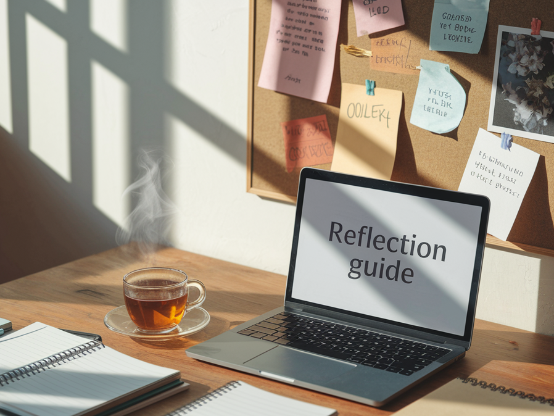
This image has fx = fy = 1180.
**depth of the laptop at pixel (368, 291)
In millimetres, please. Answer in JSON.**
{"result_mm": 1678}

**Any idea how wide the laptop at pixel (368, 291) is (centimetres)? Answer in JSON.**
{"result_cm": 32.0}

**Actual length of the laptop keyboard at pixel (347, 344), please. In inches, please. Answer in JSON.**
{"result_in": 11.3}

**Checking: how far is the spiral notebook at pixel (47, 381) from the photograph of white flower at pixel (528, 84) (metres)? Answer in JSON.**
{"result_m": 0.773}

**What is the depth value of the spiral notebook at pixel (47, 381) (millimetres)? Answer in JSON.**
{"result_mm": 1471}

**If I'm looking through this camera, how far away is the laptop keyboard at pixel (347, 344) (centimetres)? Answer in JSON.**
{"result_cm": 161.2}

